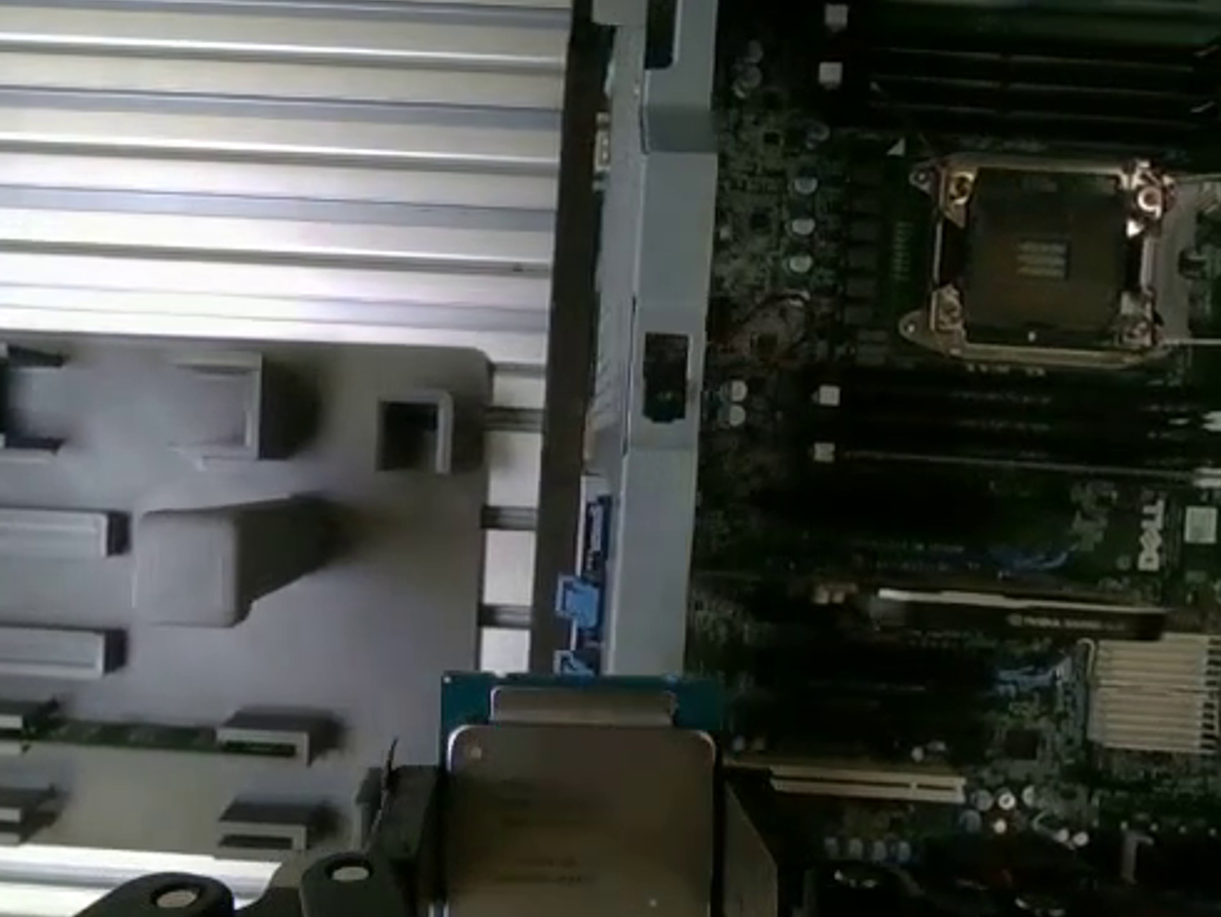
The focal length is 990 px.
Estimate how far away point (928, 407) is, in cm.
36.5
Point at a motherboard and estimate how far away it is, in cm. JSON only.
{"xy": [963, 367], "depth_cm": 36.5}
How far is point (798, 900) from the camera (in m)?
0.12
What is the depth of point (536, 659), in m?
0.38
